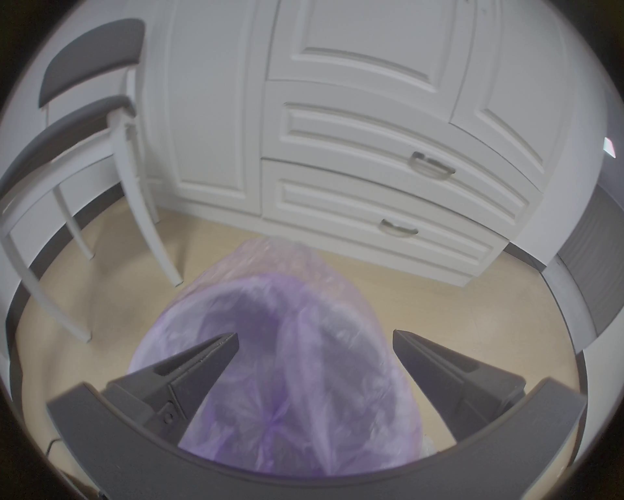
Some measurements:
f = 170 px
Operator: Estimate the true distance between the spot at (396, 312) and the spot at (369, 199). Report lengths in metres.
Robot: 0.317 metres.
Operator: How much distance separates the camera from the spot at (375, 125)? Report lengths in metres.
Robot: 0.285 metres.
Operator: Say the depth of the spot at (421, 135). Report lengths in metres.
Robot: 0.270 metres.
